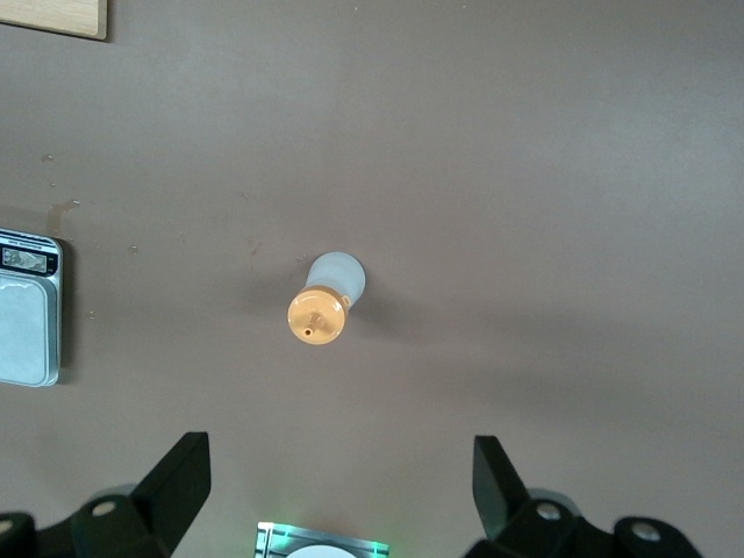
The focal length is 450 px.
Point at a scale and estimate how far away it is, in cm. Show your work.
Pixel: (29, 256)
Opposite edges: (31, 235), (31, 386)
Size in the image = 386 - 235 = 151 px
True size ≈ 19.6 cm
Distance from the camera = focal length × true size / size in the image = 450 × 19.6 / 151 = 58.4 cm
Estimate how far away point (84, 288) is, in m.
0.58
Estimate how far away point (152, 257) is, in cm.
56.8
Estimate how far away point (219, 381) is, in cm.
60.5
